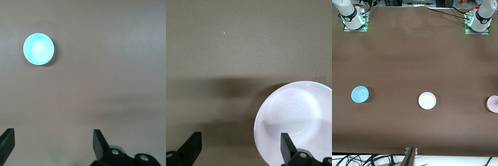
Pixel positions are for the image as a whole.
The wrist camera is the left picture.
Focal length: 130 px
measured fingertip distance to the blue bowl seen at (39, 48) (inches) ... 17
